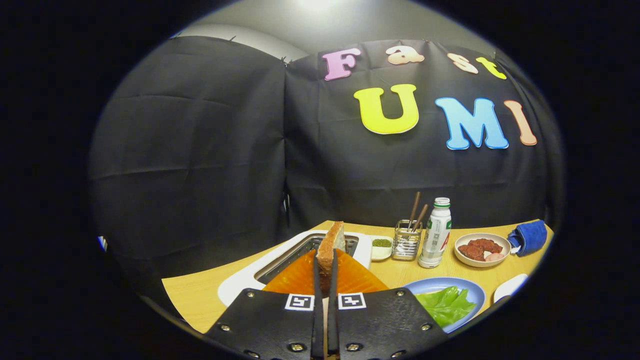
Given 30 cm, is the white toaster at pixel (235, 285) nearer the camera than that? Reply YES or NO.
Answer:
YES
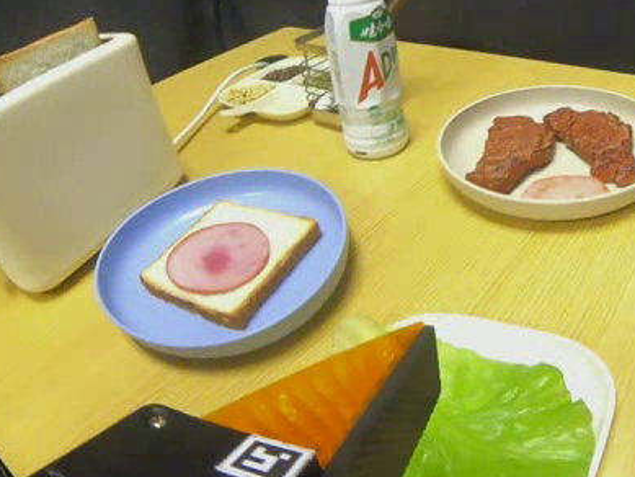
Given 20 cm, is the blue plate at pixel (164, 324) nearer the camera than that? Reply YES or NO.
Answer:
NO
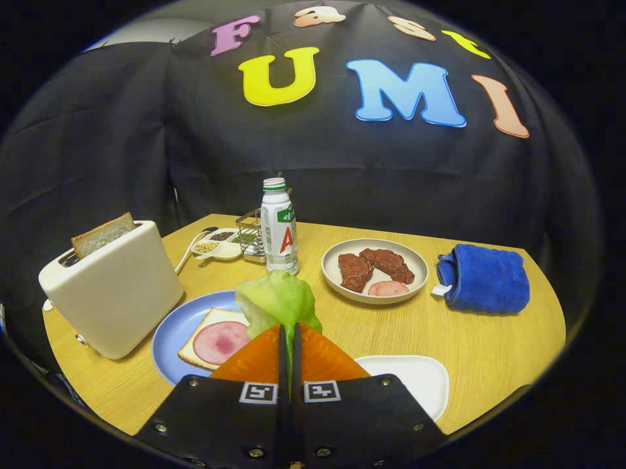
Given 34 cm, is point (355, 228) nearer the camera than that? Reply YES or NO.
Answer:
NO
